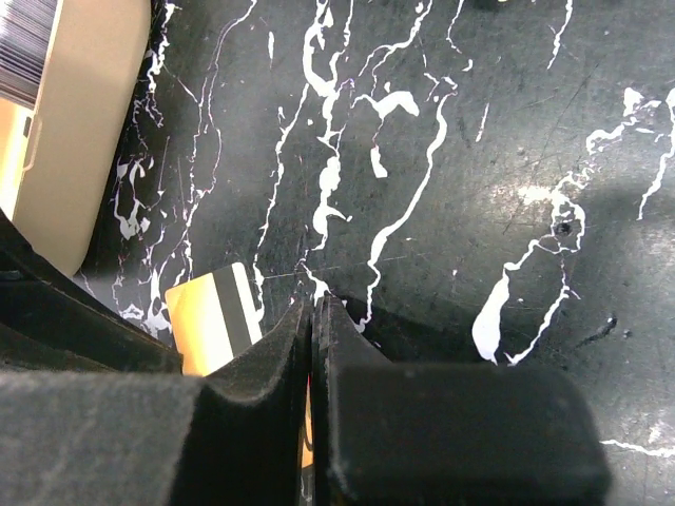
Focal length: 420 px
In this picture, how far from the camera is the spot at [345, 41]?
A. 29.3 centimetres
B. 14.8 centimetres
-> B
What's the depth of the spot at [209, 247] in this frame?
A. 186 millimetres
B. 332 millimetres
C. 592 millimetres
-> A
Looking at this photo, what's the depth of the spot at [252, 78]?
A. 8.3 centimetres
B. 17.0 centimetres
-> B
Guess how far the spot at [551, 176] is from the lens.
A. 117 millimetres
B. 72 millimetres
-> A
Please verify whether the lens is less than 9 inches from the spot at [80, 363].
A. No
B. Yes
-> B
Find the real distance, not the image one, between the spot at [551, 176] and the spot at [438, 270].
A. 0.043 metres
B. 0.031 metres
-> A
